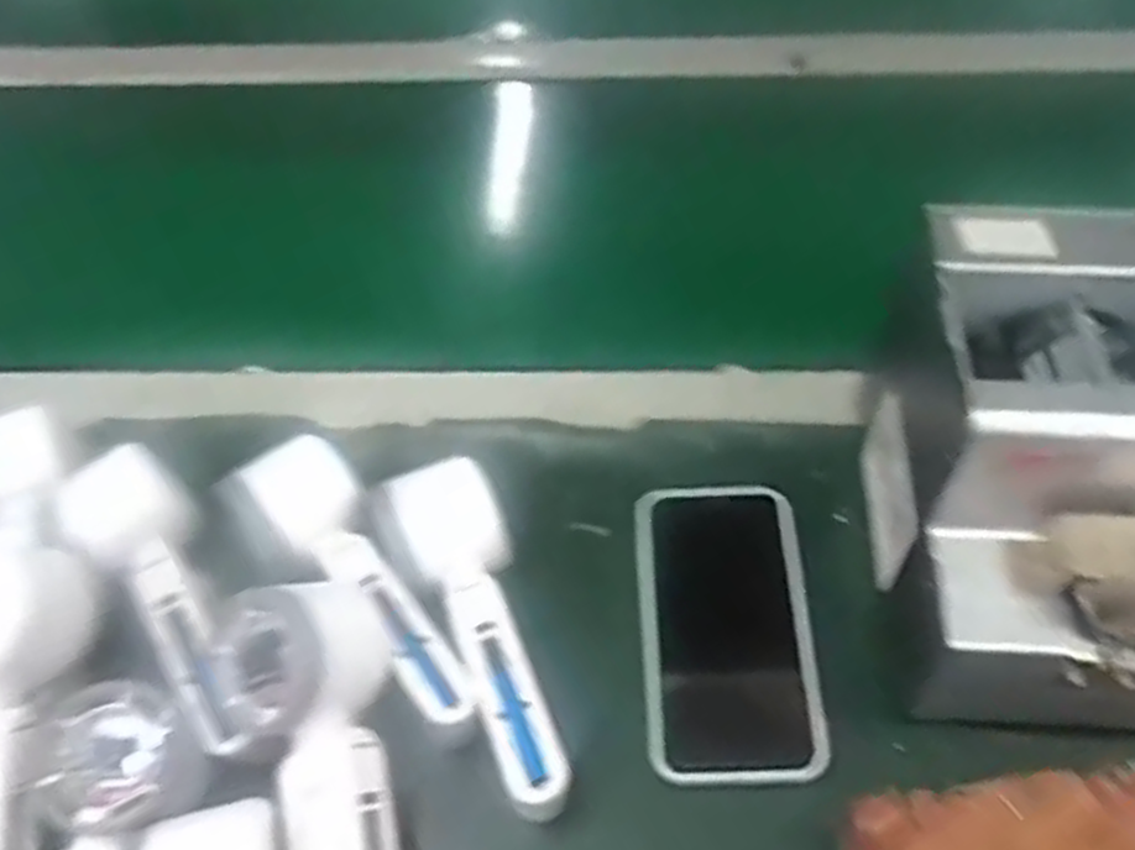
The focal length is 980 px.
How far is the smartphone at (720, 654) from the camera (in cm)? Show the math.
Edge pixels: (722, 487), (741, 785)
True size across the view ~ 14.0 cm
Size in the image = sqrt((741 - 722)**2 + (785 - 487)**2) = 299 px
Distance from the camera = focal length * true size / size in the image = 980 * 14.0 / 299 = 45.9 cm
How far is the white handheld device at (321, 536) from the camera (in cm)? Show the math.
Edge pixels: (281, 443), (449, 742)
True size across the view ~ 15.6 cm
Size in the image = sqrt((449 - 281)**2 + (742 - 443)**2) = 343 px
Distance from the camera = focal length * true size / size in the image = 980 * 15.6 / 343 = 44.6 cm
